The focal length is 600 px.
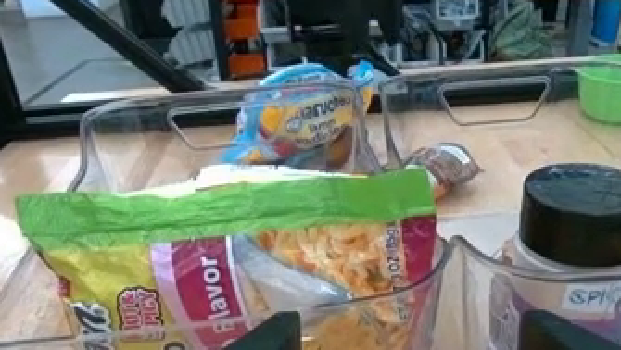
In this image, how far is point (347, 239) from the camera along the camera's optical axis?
17.9 cm

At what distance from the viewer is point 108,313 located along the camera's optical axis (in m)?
0.165

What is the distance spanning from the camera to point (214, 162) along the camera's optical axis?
58.6cm

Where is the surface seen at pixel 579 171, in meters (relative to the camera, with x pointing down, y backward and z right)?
(-0.001, -0.222, 0.103)

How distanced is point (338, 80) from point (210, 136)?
0.583 ft

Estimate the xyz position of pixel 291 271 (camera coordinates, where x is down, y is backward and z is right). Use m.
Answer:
(0.028, -0.172, -0.005)

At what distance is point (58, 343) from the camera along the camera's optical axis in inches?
6.82

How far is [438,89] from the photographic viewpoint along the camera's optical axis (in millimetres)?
677

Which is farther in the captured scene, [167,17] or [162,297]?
[167,17]

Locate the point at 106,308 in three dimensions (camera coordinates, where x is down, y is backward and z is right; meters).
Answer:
(0.037, -0.165, -0.055)

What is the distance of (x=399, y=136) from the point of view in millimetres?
603

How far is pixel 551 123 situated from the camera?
603 millimetres

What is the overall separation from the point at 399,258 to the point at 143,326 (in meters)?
0.076

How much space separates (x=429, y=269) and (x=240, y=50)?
2.614 metres

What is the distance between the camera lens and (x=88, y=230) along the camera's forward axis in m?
0.165

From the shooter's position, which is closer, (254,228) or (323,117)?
(254,228)

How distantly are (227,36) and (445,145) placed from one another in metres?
2.322

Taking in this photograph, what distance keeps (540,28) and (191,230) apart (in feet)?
12.921

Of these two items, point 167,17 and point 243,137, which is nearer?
point 243,137

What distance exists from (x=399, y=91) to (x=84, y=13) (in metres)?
0.331

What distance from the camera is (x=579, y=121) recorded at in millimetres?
602

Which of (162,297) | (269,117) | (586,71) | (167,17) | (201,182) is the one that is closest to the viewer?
(162,297)

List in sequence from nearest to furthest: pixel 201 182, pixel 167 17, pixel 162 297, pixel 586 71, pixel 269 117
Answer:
1. pixel 162 297
2. pixel 201 182
3. pixel 269 117
4. pixel 586 71
5. pixel 167 17
